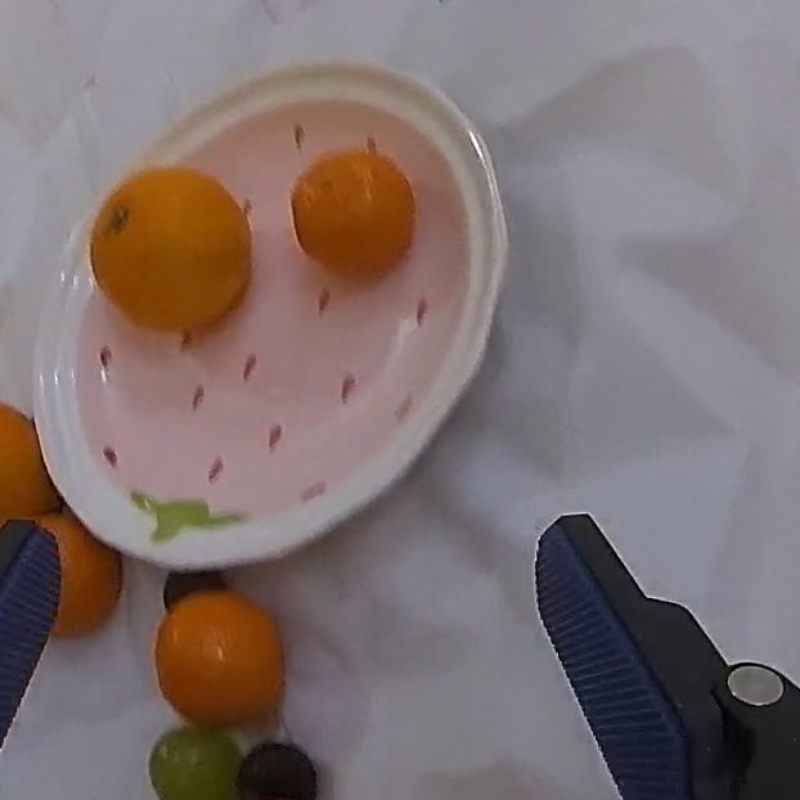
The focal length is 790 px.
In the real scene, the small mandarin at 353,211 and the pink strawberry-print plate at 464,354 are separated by 0.066 metres, point to point.
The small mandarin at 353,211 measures 0.043 metres across.
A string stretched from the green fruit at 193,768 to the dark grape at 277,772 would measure 0.027 metres.
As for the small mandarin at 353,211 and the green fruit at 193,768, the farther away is the small mandarin.
